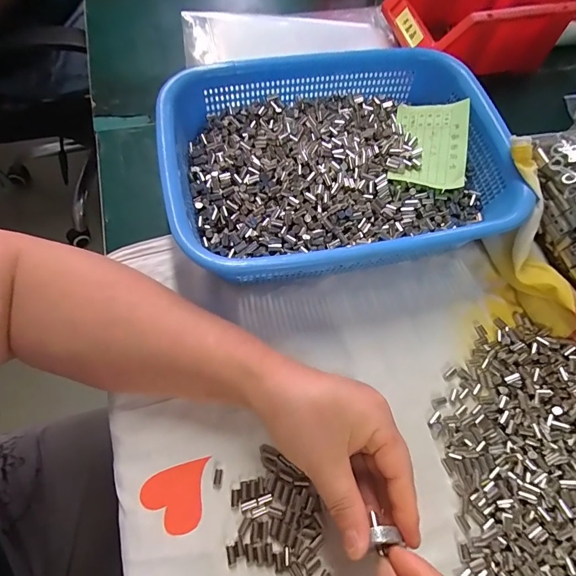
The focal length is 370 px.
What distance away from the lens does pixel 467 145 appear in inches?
12.89

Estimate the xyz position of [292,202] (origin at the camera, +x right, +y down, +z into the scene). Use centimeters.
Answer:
(0.4, -7.1, 30.7)

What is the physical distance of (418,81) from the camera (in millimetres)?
367

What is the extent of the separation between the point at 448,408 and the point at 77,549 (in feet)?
1.225

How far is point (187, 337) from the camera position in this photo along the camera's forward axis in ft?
0.772

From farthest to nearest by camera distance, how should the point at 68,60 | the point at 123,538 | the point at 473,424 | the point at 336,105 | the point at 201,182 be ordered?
1. the point at 68,60
2. the point at 336,105
3. the point at 201,182
4. the point at 473,424
5. the point at 123,538

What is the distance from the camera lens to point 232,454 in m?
0.267

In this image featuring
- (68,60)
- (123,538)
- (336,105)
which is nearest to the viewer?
(123,538)

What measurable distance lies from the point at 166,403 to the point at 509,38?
0.491 meters

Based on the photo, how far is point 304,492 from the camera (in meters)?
0.258

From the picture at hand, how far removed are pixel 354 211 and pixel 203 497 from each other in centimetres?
24.4

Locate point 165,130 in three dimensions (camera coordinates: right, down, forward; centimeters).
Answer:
(-9.9, -12.7, 30.0)

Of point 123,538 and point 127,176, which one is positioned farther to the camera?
point 127,176

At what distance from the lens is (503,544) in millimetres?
250

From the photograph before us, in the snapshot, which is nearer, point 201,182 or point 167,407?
point 167,407

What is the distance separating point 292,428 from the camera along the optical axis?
0.214m

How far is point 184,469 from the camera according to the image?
0.262 m

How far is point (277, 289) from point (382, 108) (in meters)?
0.212

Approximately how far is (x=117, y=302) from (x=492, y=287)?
30.9cm

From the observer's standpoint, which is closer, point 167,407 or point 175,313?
point 175,313

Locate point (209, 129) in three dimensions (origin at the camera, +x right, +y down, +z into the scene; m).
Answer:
(-0.073, -0.147, 0.345)

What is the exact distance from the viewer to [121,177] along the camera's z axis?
0.369 meters

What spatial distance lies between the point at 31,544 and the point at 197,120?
0.419 meters
